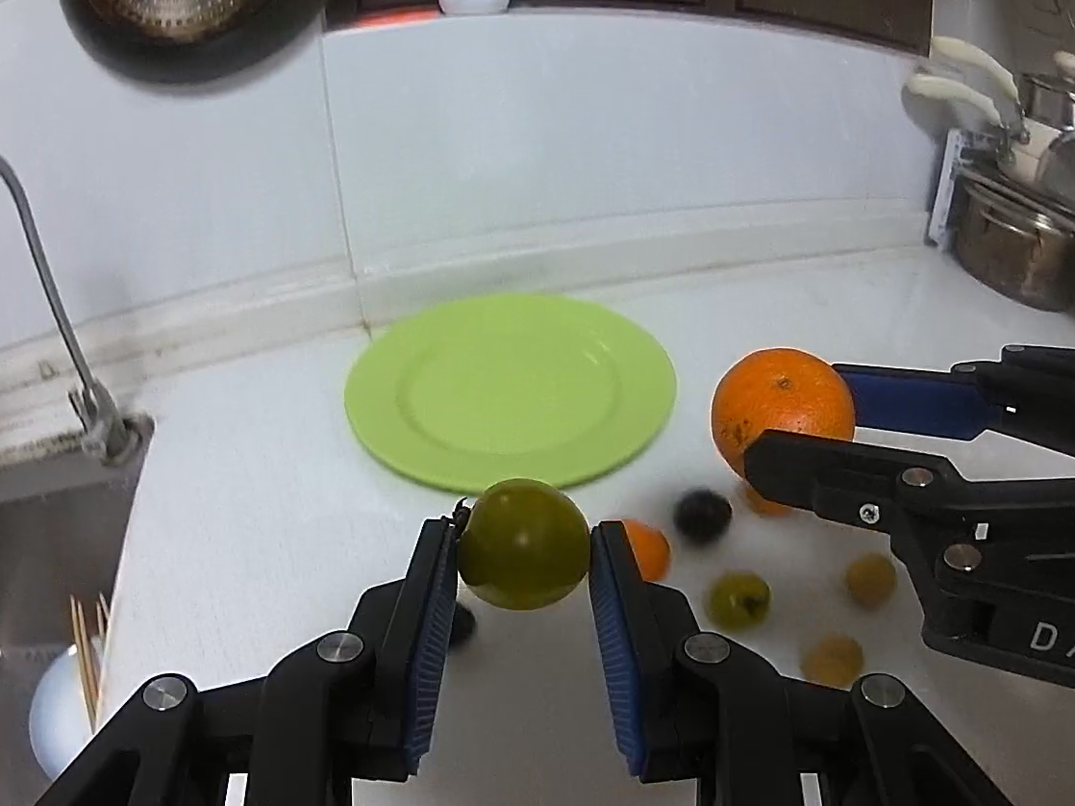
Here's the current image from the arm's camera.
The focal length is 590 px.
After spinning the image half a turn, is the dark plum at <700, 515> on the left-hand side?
yes
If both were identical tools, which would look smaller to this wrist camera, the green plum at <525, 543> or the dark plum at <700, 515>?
the dark plum
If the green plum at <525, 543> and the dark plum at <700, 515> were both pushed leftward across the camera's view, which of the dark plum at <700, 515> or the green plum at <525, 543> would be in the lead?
the green plum
